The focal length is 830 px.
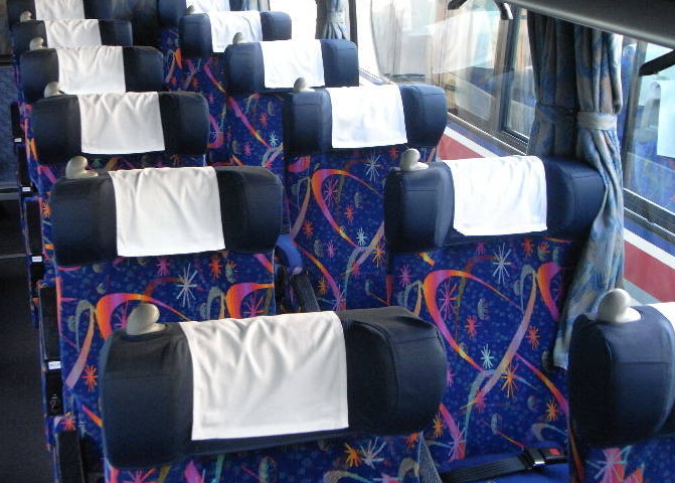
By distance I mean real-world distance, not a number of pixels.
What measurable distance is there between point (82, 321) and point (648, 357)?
4.50 feet

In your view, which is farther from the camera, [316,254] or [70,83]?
[70,83]

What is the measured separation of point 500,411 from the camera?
2.22 m

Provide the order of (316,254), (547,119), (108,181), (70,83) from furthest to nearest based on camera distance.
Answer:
(70,83) → (316,254) → (547,119) → (108,181)

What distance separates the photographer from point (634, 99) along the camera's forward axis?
2709mm

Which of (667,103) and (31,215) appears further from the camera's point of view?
(31,215)

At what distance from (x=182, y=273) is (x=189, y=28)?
119 inches

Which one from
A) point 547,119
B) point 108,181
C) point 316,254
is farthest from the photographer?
point 316,254

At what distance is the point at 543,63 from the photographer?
99.6 inches

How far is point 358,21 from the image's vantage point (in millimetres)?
5324

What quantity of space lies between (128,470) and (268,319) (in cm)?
33

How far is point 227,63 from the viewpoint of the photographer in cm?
370

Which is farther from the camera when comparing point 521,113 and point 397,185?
point 521,113

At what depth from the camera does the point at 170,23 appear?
664cm

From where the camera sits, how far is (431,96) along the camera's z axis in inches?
121

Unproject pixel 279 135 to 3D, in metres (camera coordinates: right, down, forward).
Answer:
(-0.27, -0.49, 3.84)

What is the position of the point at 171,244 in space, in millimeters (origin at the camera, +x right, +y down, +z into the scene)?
(-415, 6, 2094)

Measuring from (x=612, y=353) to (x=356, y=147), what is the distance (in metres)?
1.83

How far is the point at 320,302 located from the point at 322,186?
445mm

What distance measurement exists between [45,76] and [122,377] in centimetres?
279

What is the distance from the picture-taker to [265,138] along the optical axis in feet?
12.5

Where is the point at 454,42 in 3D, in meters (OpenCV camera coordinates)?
(0.58, -0.99, 4.15)

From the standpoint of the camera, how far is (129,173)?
7.02 feet
